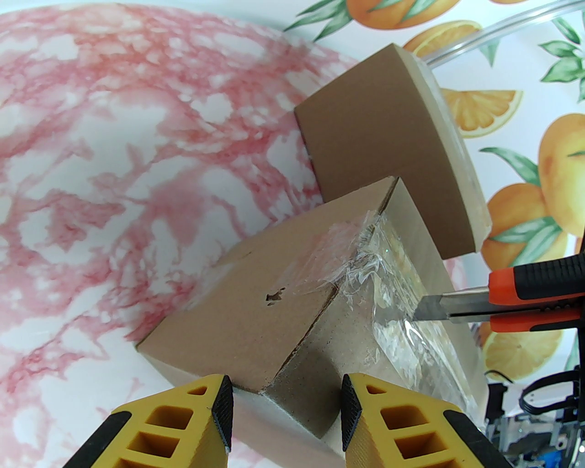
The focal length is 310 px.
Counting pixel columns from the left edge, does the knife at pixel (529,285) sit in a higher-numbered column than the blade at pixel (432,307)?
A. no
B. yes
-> B.
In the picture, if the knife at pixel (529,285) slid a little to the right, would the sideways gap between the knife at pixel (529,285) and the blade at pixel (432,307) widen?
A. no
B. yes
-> B.
